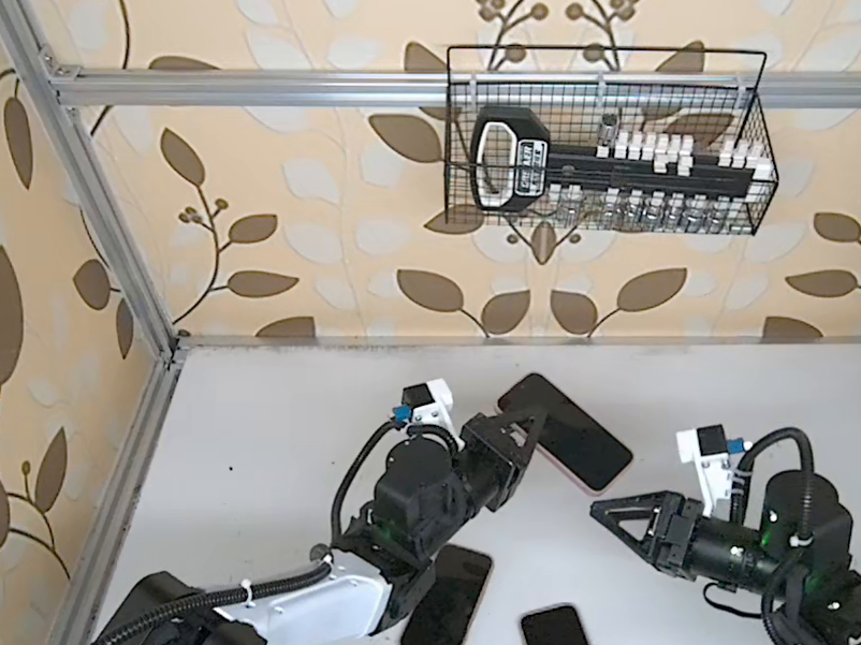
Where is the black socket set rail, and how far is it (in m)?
(515, 164), 0.852 m
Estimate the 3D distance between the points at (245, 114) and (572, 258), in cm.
47.4
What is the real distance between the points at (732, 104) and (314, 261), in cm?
59.9
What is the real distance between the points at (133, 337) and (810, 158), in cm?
99.9
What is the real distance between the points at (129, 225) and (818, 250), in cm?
97.4
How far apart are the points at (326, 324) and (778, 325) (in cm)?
70.8
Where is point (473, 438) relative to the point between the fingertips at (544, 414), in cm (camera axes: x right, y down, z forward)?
-7.3, 2.3, -7.7
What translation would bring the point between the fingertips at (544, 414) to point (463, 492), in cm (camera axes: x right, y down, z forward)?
-8.2, 7.3, -9.0
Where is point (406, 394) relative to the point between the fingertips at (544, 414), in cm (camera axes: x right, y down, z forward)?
-14.3, -2.1, -2.0
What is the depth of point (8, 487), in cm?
88.9
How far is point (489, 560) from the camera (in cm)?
97.7
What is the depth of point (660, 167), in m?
0.830
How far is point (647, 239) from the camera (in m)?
1.125
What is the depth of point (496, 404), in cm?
82.3
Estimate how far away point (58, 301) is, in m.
1.013
